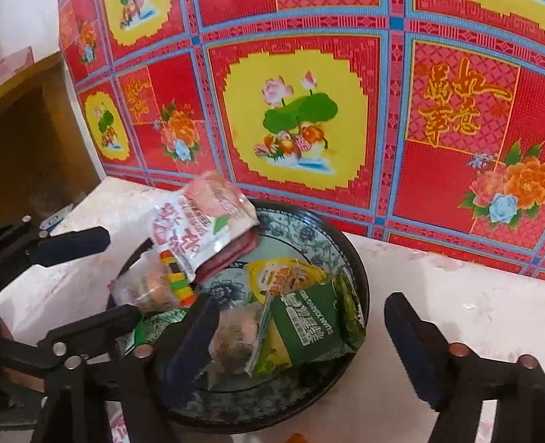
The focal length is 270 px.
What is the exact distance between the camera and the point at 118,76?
0.236 meters

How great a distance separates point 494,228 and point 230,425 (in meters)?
0.212

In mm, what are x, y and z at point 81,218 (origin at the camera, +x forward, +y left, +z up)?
(288, 255, 4)

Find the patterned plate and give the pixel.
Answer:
[346, 263]

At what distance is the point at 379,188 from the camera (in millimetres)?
183

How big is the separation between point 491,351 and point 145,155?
391 mm

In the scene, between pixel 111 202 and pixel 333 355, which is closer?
pixel 333 355

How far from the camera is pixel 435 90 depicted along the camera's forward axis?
0.391 ft

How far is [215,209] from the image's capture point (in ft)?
0.600

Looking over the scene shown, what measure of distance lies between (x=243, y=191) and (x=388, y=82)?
6.62 inches

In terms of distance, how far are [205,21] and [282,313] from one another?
0.203 m

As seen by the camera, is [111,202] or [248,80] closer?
[248,80]

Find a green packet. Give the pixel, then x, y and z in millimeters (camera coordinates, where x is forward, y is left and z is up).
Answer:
[306,329], at (104, -14, -45)

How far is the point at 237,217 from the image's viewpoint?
0.179 metres

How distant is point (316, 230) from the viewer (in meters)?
0.194

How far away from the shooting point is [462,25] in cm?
8.5

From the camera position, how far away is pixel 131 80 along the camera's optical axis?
23.1cm

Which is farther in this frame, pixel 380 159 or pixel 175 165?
pixel 175 165

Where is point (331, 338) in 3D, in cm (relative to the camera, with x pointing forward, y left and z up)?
(10.3, -2.4, -5.0)
